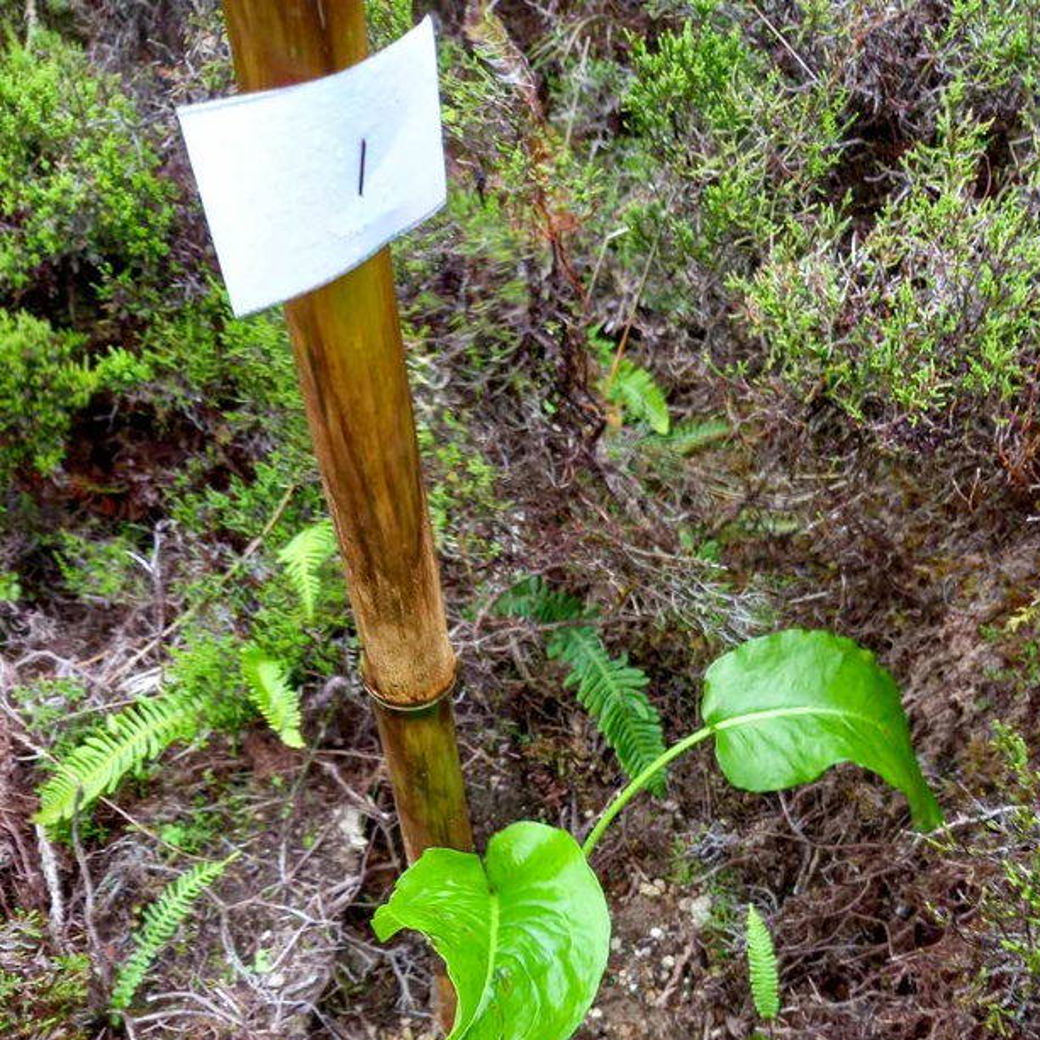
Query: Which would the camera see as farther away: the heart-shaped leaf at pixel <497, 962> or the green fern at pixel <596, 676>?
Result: the green fern
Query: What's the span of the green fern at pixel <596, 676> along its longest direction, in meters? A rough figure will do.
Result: roughly 0.15 m
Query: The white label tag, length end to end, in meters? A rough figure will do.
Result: roughly 0.09 m
